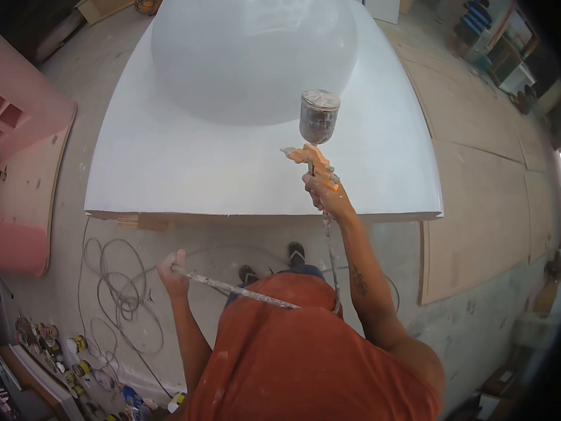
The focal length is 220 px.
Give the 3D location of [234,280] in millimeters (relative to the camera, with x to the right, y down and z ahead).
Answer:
(-308, 489, 1423)

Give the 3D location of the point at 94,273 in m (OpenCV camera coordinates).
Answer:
(-1.708, 0.625, 1.377)

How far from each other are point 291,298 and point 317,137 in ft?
1.23

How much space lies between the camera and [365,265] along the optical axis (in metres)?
0.43

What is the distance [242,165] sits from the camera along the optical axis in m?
0.66

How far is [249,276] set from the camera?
1.39 meters

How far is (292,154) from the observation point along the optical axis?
45.2cm

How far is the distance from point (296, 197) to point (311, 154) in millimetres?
290

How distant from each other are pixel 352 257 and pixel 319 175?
0.621 ft

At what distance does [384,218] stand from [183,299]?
73.2 centimetres

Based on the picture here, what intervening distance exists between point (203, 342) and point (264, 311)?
179 mm

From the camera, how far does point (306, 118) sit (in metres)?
0.40

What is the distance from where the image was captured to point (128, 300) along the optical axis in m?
1.34

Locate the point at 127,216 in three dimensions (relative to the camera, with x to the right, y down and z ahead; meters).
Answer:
(-0.638, 0.033, 0.738)

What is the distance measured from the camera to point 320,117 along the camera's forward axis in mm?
376

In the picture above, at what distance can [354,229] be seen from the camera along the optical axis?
0.43m

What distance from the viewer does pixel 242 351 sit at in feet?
0.90
